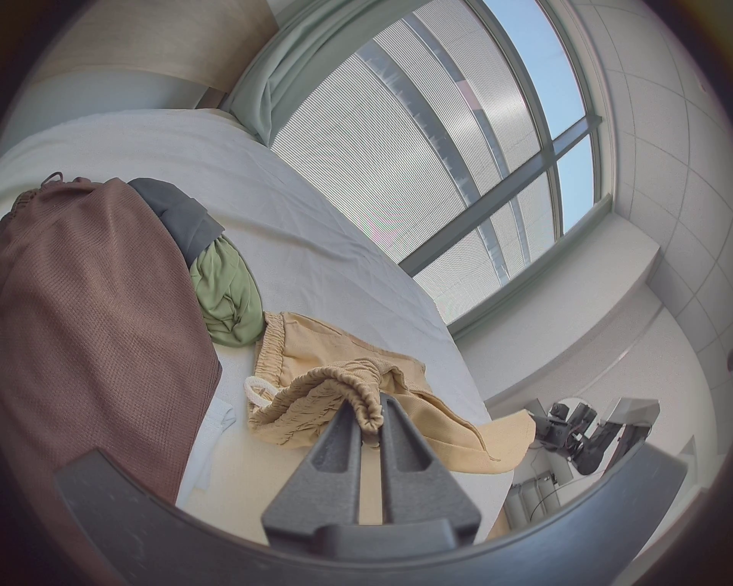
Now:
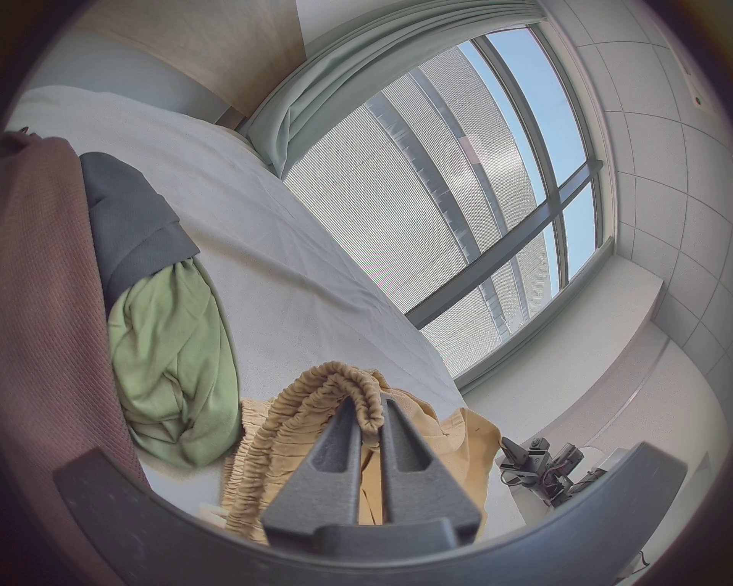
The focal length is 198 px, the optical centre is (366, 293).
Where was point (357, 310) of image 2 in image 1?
[345, 259]
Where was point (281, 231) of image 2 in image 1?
[275, 200]
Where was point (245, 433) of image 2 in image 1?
[266, 327]
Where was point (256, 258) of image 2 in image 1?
[260, 227]
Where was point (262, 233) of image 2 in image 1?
[261, 206]
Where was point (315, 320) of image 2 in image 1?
[307, 267]
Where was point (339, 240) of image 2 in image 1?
[331, 197]
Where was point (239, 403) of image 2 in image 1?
[262, 312]
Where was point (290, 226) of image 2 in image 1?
[282, 194]
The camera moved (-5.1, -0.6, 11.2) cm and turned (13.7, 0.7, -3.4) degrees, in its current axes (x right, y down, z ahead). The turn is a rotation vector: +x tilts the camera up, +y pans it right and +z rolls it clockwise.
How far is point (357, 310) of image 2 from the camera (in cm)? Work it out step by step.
Same point in image 1: (345, 259)
Lens distortion: small
With the camera's turn undone = (345, 259) rotated by (-13.7, -0.7, 3.4) degrees = (343, 305)
Parallax in x = 343 - 357 = -14 px
Pixels from centre = 343 - 366 = -23 px
Depth = (focal length * move right - pixels from centre * move ahead) / parallax = (198 * (-5.1) - (-23) * 11.2) / (-14) = (-1009.8 - (-257.6)) / (-14) = -752.2 / (-14) = 53.7 cm
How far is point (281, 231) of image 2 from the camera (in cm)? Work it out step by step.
Same point in image 1: (275, 200)
Lens distortion: too large to triangulate
Depth by eye ≈ 43.5 cm
